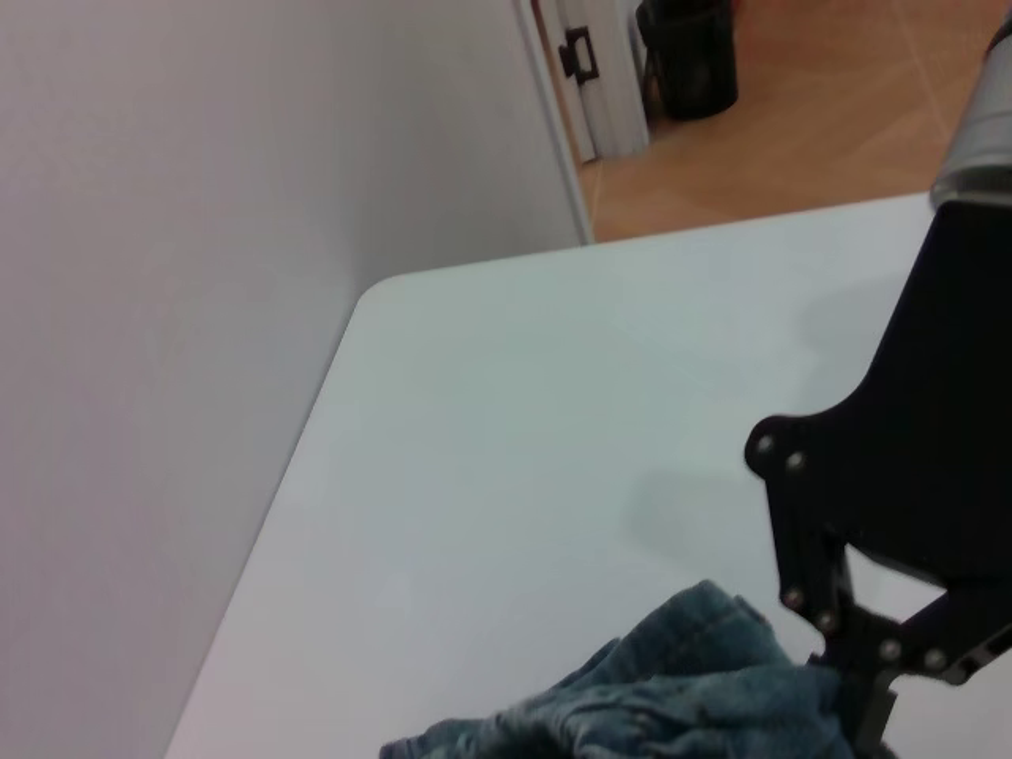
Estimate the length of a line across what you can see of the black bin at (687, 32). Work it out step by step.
Real size ≈ 18.2 cm
Edges: (649, 61), (734, 54)
Size in the image = √((734 - 649)² + (61 - 54)²) = 85 px
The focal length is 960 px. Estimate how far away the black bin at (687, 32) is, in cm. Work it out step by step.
Distance = focal length · real size / size in the image = 960 · 18.2 / 85 = 205.6 cm
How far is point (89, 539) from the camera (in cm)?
41.8
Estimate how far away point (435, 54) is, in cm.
91.1
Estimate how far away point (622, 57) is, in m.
2.053
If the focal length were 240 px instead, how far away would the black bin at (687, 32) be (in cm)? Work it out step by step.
Distance = focal length · real size / size in the image = 240 · 18.2 / 85 = 51.4 cm
